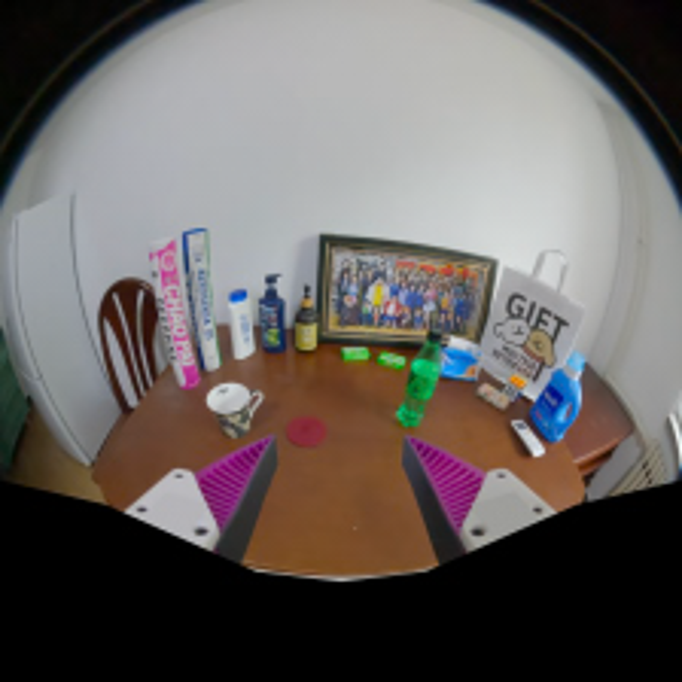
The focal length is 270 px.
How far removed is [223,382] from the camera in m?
0.672

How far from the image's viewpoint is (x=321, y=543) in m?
0.340

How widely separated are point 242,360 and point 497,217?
101.0cm

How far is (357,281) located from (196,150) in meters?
0.749

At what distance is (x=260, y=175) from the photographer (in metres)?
0.703

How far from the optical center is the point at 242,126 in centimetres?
60.5

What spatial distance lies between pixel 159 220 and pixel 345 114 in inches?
29.44

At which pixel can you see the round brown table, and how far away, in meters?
(336, 458), 0.507 meters

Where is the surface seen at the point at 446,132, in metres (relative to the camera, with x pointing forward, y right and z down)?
(0.628, 0.350, -0.696)

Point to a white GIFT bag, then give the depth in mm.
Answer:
(525, 330), 666 mm

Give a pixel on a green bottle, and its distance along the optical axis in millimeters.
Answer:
(418, 394), 534 millimeters

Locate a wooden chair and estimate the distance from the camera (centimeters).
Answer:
(132, 330), 78.1 centimeters

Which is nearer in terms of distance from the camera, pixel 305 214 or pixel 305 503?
pixel 305 503

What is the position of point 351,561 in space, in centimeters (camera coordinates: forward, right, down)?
(31.1, 1.6, 35.4)

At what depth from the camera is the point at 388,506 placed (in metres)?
0.411

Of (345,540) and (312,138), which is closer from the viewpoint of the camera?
(345,540)

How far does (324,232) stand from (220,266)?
0.381 meters

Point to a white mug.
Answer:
(232, 403)

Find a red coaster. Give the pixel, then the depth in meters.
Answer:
(305, 430), 0.564 meters

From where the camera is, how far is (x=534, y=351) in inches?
25.51

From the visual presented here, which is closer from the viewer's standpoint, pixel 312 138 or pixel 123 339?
pixel 312 138

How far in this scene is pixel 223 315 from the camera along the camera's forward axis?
939 mm

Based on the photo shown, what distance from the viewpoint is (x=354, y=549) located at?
0.333 metres
